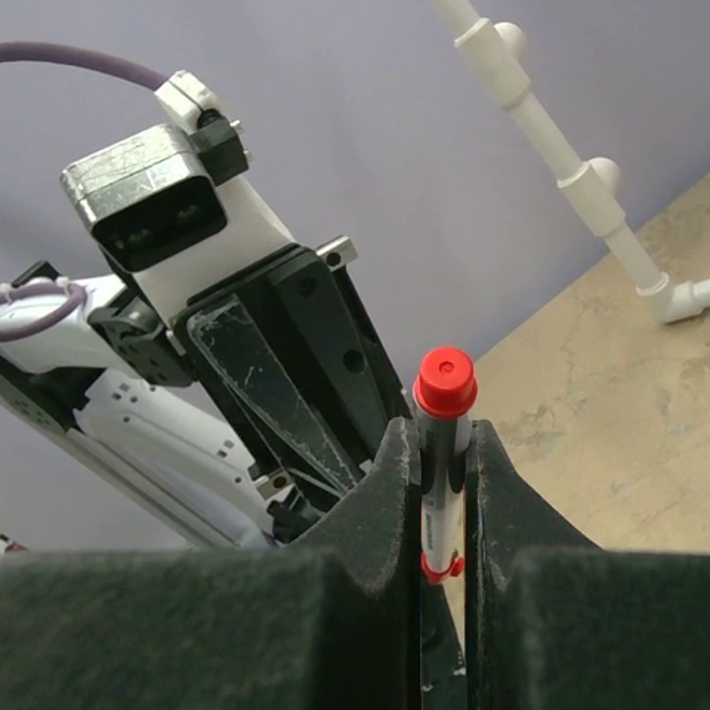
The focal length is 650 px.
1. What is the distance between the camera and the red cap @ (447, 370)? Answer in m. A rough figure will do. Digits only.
0.11
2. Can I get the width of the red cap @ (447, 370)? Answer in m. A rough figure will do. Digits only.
0.01
